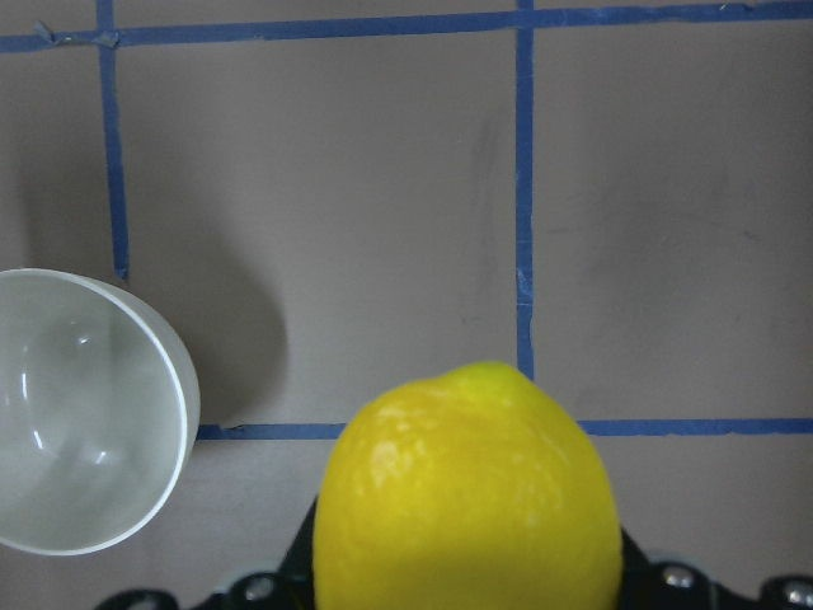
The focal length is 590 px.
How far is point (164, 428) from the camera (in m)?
0.36
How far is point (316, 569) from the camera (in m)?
0.12
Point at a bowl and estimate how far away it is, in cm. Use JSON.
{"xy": [99, 399], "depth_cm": 37.1}
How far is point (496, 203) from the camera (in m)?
0.34
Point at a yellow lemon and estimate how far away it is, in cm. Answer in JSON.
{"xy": [466, 494], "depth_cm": 12.0}
